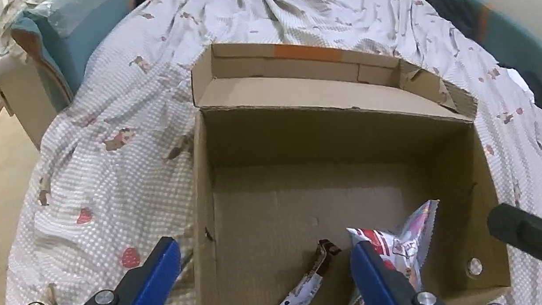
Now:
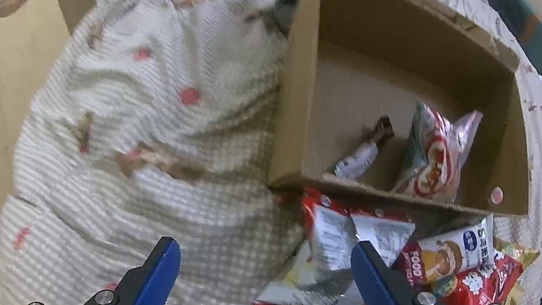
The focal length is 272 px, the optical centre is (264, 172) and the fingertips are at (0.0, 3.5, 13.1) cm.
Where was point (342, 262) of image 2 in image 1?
out of view
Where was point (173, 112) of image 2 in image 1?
[119, 278]
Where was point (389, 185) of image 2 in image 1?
out of view
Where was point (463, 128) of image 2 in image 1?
[412, 234]
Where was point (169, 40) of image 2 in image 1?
[104, 194]
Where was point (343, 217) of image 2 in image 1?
out of view
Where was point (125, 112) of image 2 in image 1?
[79, 284]
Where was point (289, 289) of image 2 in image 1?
out of view
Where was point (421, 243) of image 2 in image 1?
out of view
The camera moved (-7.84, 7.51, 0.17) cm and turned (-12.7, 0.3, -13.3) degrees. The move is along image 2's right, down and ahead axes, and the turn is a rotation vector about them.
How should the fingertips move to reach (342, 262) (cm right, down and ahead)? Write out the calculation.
Match in image 1: out of view, so can't triangulate
Estimated depth ~ 15.0 cm
Right of the camera ~ 4.6 cm
Down from the camera ~ 5.3 cm
Offset = (right, down, depth) - fingertips = (4.6, 5.3, 15.0) - (0.0, 3.5, 13.1) = (4.6, 1.8, 1.9) cm
If I closed now, would that point be between the fingertips? no
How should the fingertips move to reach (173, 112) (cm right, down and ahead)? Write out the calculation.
Match in image 1: (119, 278)
Lens distortion: too large to triangulate
Estimated depth ~ 24.5 cm
Right of the camera ~ -8.6 cm
Down from the camera ~ -5.7 cm
Offset = (right, down, depth) - fingertips = (-8.6, -5.7, 24.5) - (0.0, 3.5, 13.1) = (-8.6, -9.2, 11.4) cm
If I closed now, would that point be between the fingertips? no
